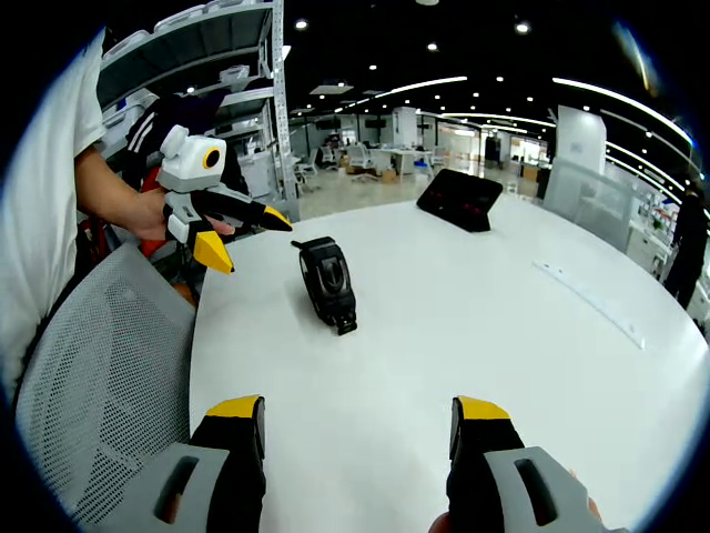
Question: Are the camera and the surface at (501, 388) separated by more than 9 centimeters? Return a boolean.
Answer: True

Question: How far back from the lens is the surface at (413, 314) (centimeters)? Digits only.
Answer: 27

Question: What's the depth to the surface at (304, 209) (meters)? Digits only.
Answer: 2.87

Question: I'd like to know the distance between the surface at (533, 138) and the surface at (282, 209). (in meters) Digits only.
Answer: 6.34

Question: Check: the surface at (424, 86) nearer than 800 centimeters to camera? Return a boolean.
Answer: True

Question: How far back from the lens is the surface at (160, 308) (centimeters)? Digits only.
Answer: 24

